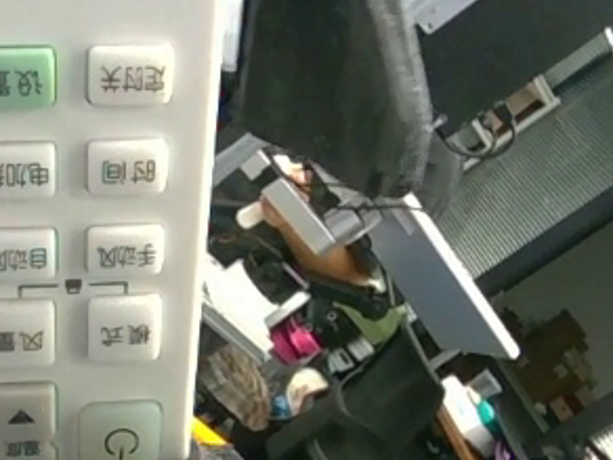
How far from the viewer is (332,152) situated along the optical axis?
151 mm

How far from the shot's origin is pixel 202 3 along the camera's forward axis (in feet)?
0.341

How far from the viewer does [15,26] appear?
0.098 metres

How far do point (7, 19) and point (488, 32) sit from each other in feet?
3.302

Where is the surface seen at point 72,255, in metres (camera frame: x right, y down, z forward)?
(-0.029, 0.003, 0.111)

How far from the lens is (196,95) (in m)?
0.108

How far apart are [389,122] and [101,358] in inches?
2.08

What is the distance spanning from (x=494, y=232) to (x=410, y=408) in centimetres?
226.4

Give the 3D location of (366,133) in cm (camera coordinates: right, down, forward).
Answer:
(0.8, -1.4, 14.1)

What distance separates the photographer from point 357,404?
294.8 centimetres

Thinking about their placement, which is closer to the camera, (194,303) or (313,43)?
(194,303)

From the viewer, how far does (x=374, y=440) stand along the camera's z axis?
2942 mm

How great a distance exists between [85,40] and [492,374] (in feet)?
11.414

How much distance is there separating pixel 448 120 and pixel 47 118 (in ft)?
3.322

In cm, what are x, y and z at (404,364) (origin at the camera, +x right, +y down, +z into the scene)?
(29.4, 42.5, 294.8)

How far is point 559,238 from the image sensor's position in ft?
15.855

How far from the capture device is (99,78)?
0.336 feet

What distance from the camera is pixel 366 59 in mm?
142

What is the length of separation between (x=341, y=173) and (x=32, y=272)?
56 mm

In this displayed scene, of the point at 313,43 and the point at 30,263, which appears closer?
the point at 30,263
